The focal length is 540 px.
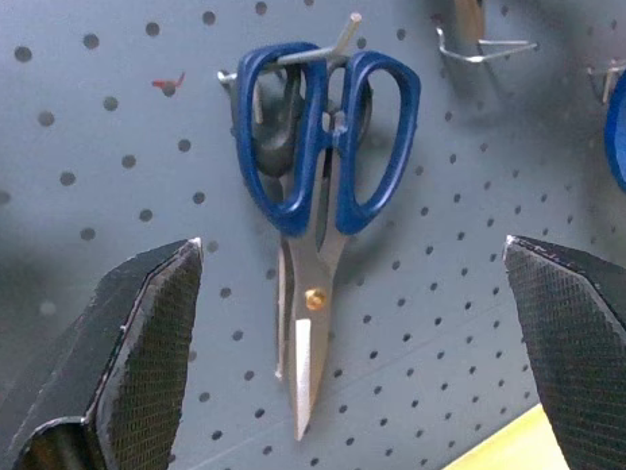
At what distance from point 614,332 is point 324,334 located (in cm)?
18.0

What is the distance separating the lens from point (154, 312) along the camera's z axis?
78 mm

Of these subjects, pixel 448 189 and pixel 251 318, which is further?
pixel 448 189

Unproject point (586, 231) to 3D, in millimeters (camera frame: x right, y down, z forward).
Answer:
(196, -3, 383)

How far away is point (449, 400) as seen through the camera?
361 mm

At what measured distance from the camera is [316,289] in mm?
237

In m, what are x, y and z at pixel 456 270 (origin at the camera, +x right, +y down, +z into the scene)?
(0.088, 0.022, 0.331)

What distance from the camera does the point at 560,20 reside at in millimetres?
315

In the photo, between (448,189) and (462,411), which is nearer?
(448,189)

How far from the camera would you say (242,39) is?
228 mm

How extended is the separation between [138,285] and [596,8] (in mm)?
354

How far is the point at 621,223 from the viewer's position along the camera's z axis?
1.309 feet

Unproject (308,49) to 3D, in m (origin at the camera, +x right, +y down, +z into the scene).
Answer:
(-0.002, -0.074, 0.208)

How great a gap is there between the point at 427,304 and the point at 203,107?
18.1 cm

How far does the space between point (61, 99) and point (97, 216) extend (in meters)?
0.049

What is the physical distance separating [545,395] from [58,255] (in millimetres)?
192

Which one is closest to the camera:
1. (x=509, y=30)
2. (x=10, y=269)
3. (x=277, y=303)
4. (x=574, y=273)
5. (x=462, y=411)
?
(x=574, y=273)

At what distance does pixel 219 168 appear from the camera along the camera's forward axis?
239 millimetres

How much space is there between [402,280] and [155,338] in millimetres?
246

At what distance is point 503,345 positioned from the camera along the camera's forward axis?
0.372 metres

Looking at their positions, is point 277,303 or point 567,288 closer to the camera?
point 567,288

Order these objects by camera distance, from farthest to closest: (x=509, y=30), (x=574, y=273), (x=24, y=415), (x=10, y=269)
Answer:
1. (x=509, y=30)
2. (x=10, y=269)
3. (x=574, y=273)
4. (x=24, y=415)

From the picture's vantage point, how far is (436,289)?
327 mm
